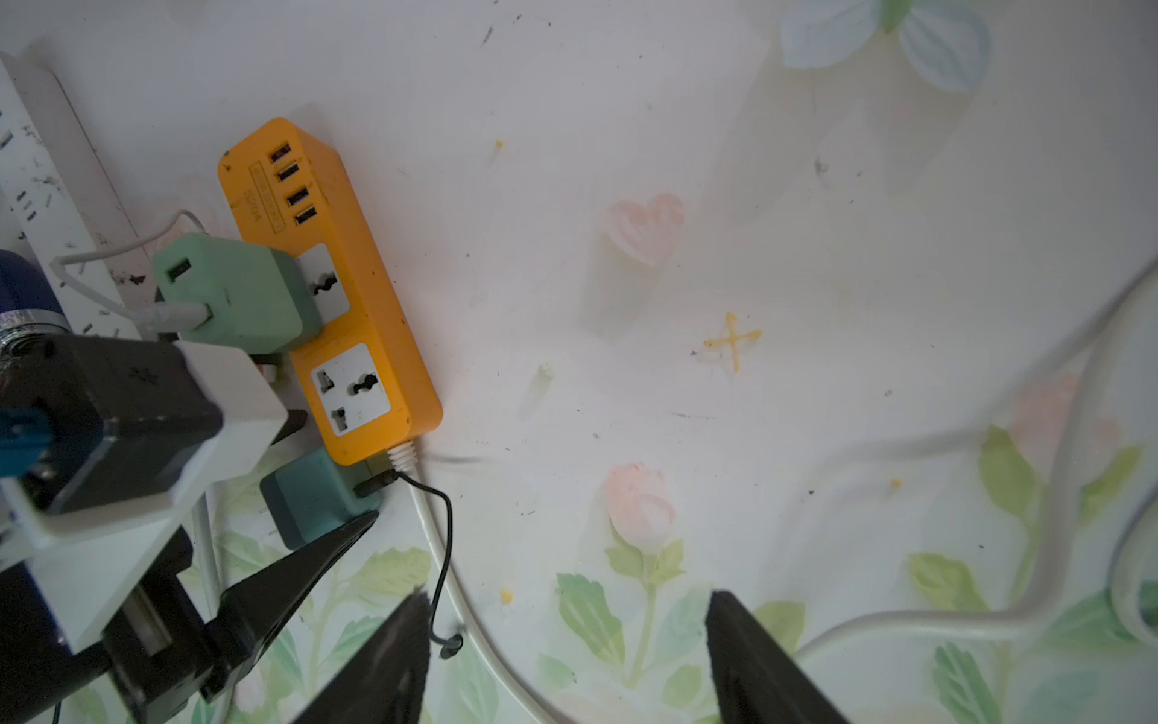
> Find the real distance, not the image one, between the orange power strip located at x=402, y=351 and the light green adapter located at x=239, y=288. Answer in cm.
6.9 cm
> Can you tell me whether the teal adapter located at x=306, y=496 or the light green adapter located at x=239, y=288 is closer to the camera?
the light green adapter
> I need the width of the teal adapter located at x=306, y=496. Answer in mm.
38 mm
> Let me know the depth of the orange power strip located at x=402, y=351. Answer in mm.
210 mm
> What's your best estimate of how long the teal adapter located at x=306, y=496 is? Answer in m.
0.056 m
